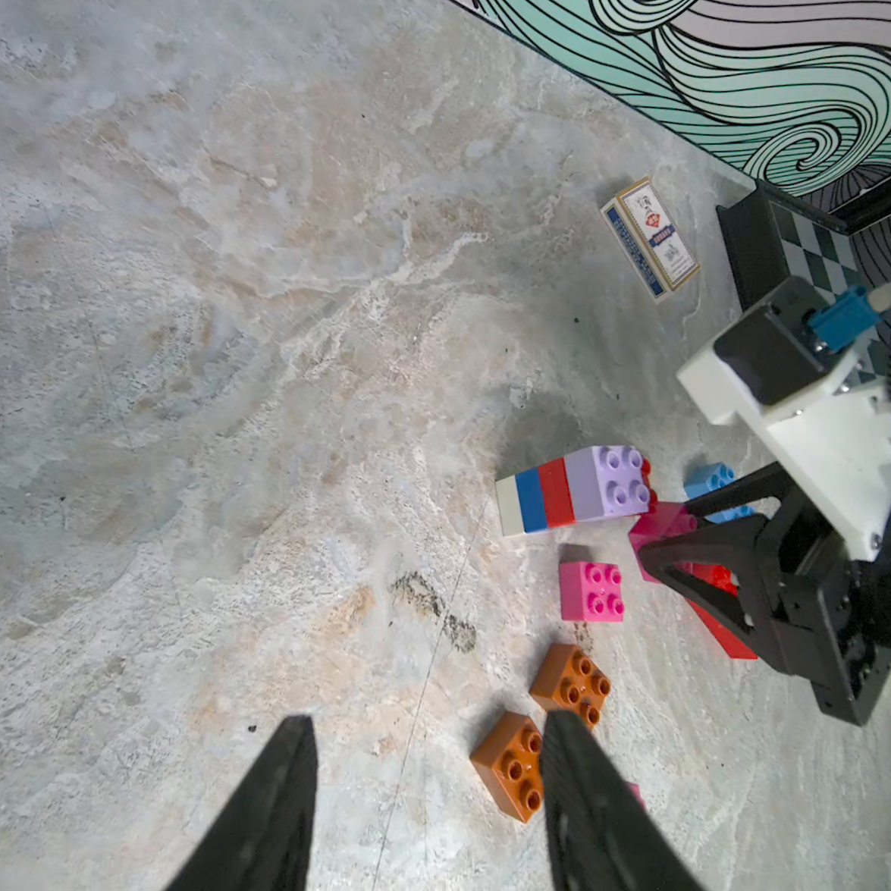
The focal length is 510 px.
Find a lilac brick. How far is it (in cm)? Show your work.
Pixel: (605, 469)
Edges: (569, 488), (641, 475)
Size in pixels = sqrt((641 - 569)**2 + (488 - 475)**2) = 73 px
Real size ~ 3.6 cm
Distance from the camera = focal length * real size / size in pixels = 510 * 3.6 / 73 = 25.2 cm
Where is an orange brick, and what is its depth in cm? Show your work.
Pixel: (569, 685)
Edges: (539, 668), (607, 697)
Size in pixels = sqrt((607 - 539)**2 + (697 - 668)**2) = 74 px
Real size ~ 3.9 cm
Distance from the camera = focal length * real size / size in pixels = 510 * 3.9 / 74 = 26.9 cm
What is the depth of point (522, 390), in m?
0.34
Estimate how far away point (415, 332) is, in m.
0.31
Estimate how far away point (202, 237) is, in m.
0.26
